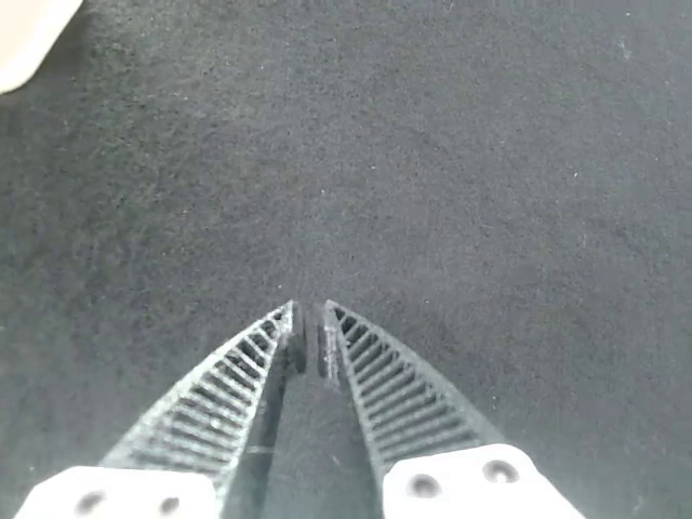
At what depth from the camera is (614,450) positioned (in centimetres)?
18.3

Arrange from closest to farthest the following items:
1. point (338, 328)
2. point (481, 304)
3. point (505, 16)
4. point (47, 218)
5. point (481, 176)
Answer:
point (338, 328)
point (47, 218)
point (481, 304)
point (481, 176)
point (505, 16)

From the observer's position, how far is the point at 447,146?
215mm

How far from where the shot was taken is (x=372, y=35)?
0.228 metres

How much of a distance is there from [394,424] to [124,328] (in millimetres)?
109

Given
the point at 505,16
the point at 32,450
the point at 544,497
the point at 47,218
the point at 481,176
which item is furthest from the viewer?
the point at 505,16

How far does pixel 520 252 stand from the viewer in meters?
0.204

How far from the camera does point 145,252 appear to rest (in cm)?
17.3

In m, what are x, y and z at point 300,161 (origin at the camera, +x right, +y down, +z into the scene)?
(-0.016, -0.037, 0.198)

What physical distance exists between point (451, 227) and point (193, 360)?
0.112 meters

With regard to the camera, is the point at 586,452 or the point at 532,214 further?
the point at 532,214

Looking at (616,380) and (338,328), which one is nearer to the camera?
(338,328)

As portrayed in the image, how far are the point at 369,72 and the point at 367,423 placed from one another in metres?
0.171

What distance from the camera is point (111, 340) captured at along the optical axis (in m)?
0.161

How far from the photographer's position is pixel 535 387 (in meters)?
0.185

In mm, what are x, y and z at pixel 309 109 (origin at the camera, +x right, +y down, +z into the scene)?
(-13, -60, 207)

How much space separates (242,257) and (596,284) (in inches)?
5.74

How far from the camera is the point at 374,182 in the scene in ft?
0.661

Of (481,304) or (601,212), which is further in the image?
(601,212)

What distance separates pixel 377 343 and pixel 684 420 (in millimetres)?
157

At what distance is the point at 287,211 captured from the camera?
18.9 centimetres

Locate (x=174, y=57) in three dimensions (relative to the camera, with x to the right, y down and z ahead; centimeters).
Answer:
(-6.8, -8.0, 20.2)

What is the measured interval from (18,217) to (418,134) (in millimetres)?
156
